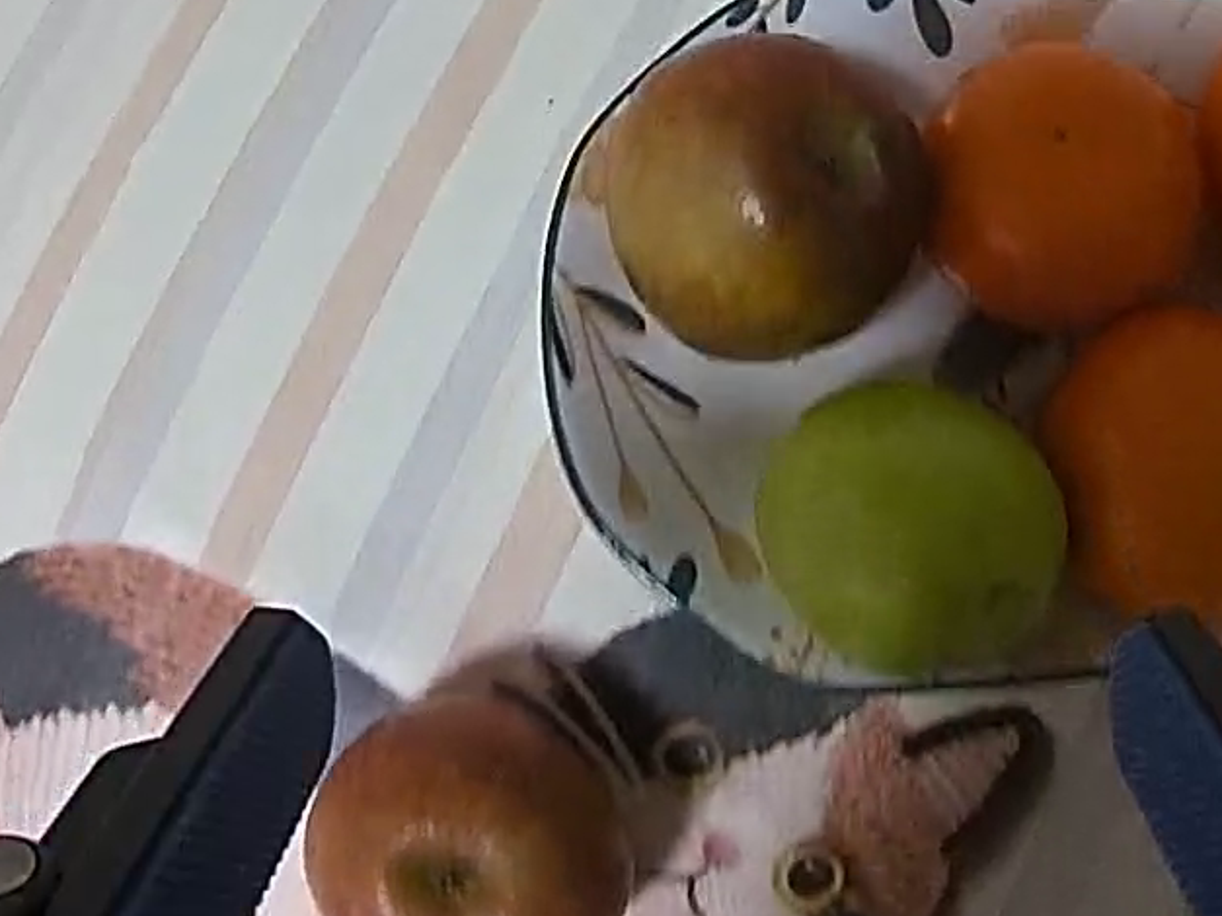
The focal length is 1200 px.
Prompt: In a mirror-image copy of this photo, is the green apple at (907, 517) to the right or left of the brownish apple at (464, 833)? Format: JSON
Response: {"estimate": "left"}

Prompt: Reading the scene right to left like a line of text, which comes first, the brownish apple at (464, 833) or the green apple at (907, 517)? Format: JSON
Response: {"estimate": "the green apple"}

